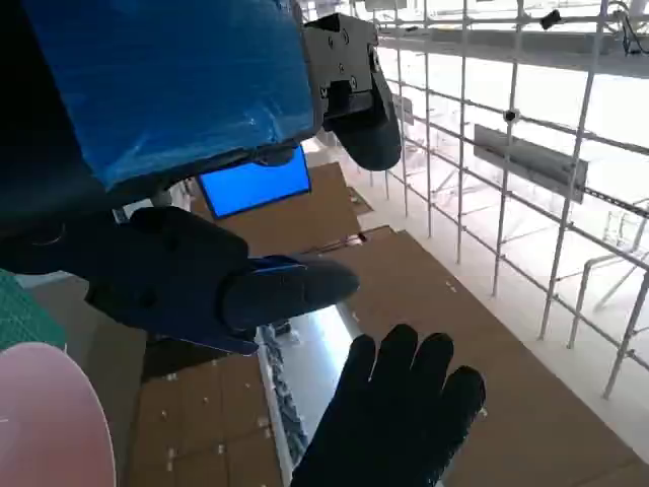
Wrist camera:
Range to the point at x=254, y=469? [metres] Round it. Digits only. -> 2.21
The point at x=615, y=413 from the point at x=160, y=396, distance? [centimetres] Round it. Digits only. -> 297
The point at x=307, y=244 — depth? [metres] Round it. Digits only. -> 3.99
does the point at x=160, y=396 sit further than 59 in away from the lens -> Yep.
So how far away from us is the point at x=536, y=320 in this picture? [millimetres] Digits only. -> 3229
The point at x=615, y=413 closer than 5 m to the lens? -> Yep.
